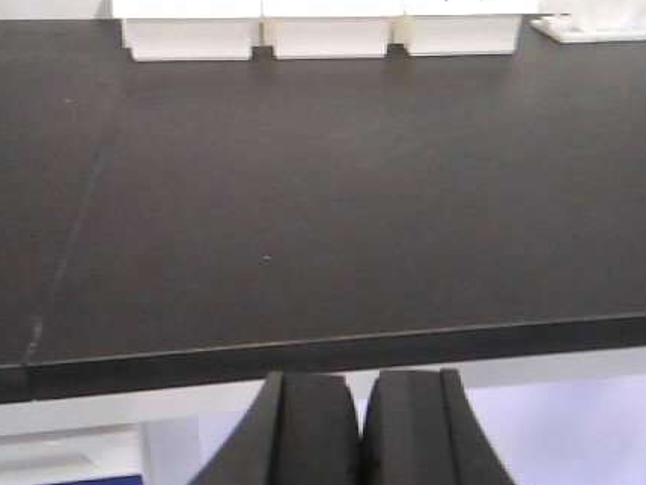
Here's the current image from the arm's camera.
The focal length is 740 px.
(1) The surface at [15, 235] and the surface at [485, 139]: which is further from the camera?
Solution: the surface at [485, 139]
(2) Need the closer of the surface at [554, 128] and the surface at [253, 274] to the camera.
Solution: the surface at [253, 274]
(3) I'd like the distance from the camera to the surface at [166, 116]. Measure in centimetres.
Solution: 67.6 cm
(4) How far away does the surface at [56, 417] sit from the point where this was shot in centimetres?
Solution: 38.9 cm
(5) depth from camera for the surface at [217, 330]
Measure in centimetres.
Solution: 39.7 cm
